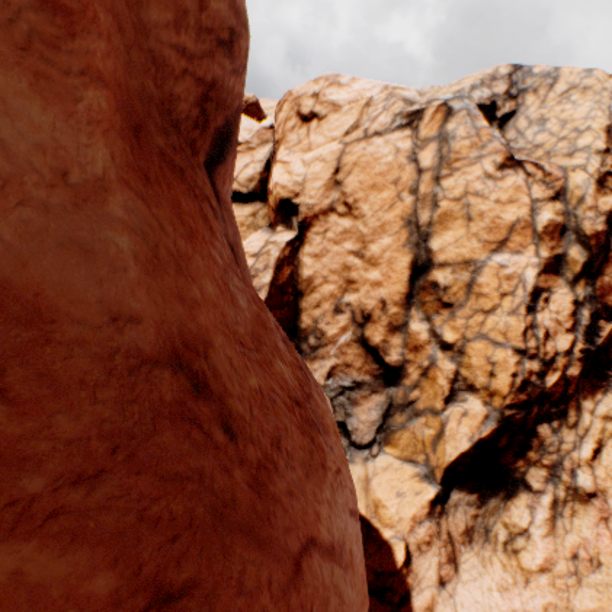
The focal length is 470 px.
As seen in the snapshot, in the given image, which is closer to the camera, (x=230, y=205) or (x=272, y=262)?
(x=230, y=205)

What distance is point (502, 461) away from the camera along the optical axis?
17085 mm

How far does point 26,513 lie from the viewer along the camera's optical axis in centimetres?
126

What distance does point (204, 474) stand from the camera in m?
1.76

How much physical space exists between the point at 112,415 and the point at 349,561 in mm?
2432

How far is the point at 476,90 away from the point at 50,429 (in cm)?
2281

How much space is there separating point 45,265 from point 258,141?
28999mm

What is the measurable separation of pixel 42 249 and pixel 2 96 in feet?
1.62

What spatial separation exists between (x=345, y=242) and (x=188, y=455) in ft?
63.2

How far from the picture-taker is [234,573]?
67.6 inches

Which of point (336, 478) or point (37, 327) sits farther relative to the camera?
point (336, 478)

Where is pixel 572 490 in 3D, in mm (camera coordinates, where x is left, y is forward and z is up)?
(-9571, 16188, -6690)

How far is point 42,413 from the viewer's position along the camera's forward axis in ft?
4.41

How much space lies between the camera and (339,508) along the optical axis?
3343 millimetres

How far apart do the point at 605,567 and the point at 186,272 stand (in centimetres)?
1913

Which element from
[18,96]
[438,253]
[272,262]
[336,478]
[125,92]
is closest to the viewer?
[18,96]

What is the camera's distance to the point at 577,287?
1769 centimetres

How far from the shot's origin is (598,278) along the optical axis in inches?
707

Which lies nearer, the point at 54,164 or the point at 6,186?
the point at 6,186

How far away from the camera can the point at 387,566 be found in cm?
1435

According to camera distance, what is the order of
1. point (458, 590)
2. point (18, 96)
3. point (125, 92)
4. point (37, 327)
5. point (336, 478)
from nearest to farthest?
point (37, 327)
point (18, 96)
point (125, 92)
point (336, 478)
point (458, 590)

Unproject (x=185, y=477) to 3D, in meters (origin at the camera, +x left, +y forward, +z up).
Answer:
(0.45, 1.65, -0.64)

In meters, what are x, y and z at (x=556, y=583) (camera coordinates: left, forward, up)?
(-8.53, 14.92, -9.49)
